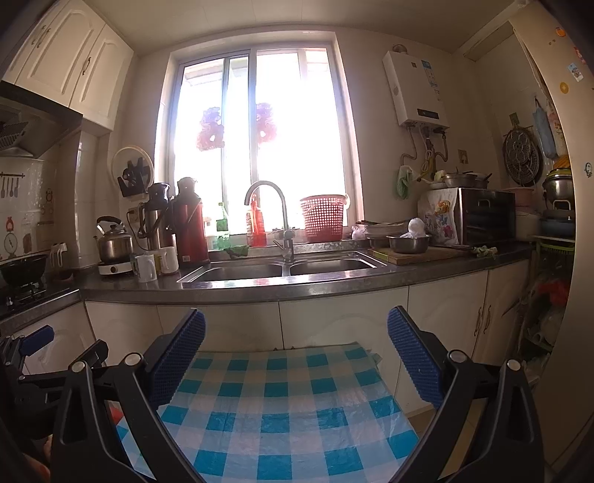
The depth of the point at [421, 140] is 110 centimeters.
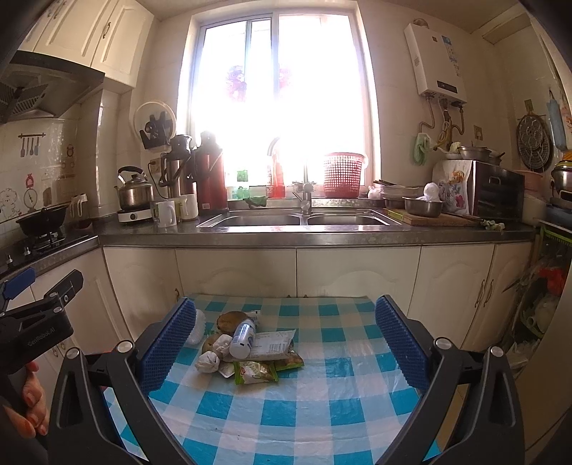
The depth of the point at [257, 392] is 32 centimeters.
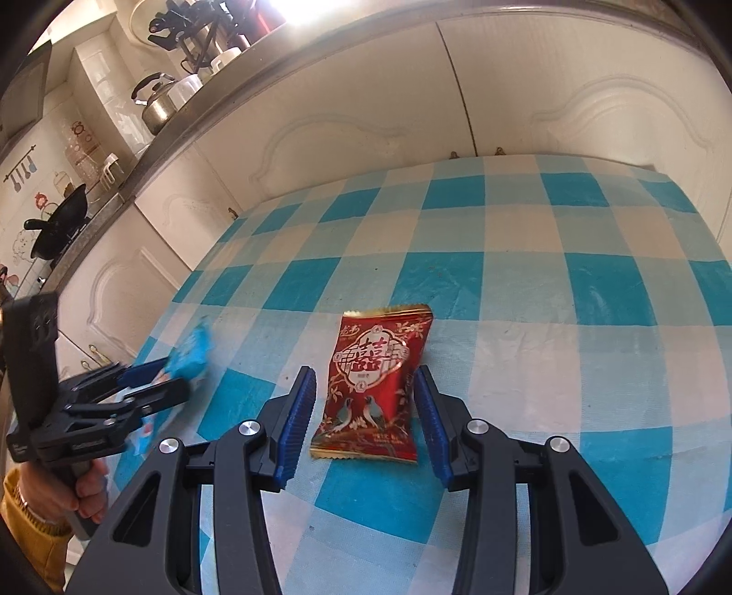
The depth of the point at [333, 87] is 25 centimeters.
